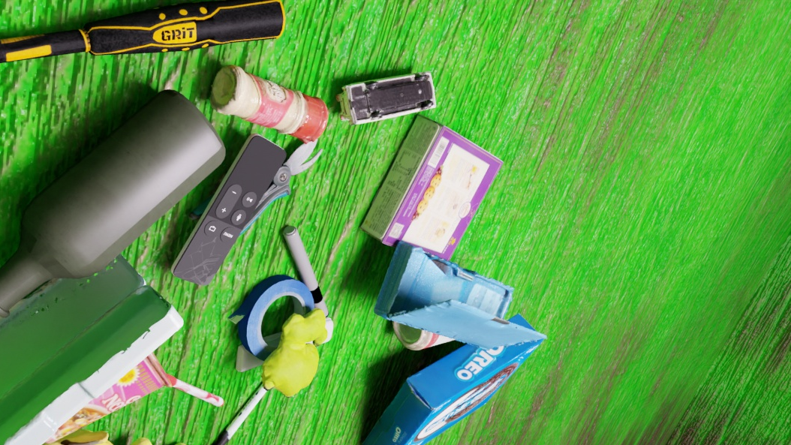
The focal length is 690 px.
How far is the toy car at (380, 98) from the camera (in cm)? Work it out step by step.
Opposite edges: (340, 106), (434, 90)
Actual size across the line of sight ~ 9.5 cm
Apparent size = sqrt((434 - 340)**2 + (106 - 90)**2) = 95 px
Depth = focal length * actual size / apparent size = 690 * 9.5 / 95 = 69.0 cm
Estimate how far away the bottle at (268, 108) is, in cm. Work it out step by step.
Opposite edges: (212, 83), (327, 124)
Actual size across the line of sight ~ 10.5 cm
Apparent size = sqrt((327 - 212)**2 + (124 - 83)**2) = 122 px
Depth = focal length * actual size / apparent size = 690 * 10.5 / 122 = 59.4 cm
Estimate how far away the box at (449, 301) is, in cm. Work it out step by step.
Opposite edges: (386, 271), (546, 337)
Actual size across the line of sight ~ 20.4 cm
Apparent size = sqrt((546 - 386)**2 + (337 - 271)**2) = 173 px
Depth = focal length * actual size / apparent size = 690 * 20.4 / 173 = 81.4 cm
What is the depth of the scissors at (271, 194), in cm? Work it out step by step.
Opposite edges: (191, 216), (318, 142)
Actual size across the line of sight ~ 13.7 cm
Apparent size = sqrt((318 - 191)**2 + (216 - 142)**2) = 147 px
Depth = focal length * actual size / apparent size = 690 * 13.7 / 147 = 64.3 cm
